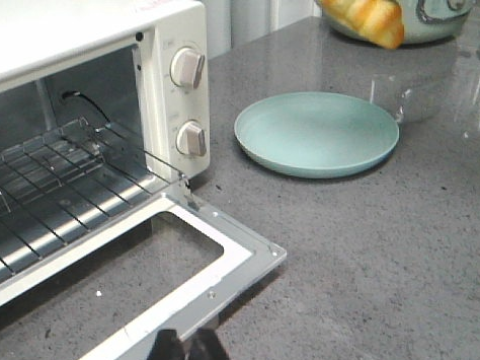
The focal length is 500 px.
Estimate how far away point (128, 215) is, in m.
0.48
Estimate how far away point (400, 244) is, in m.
0.48
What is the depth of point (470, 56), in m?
0.82
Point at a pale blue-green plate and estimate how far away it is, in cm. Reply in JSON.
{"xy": [308, 134], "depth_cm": 65.1}
